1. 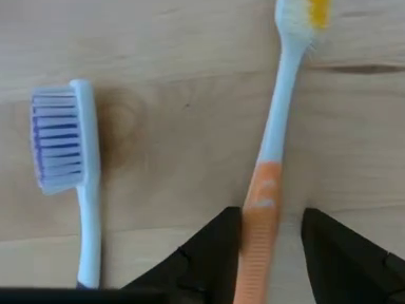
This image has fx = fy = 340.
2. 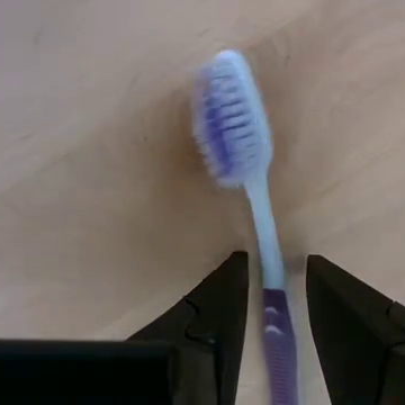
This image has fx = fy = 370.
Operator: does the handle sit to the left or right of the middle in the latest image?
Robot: right
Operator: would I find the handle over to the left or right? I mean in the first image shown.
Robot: left
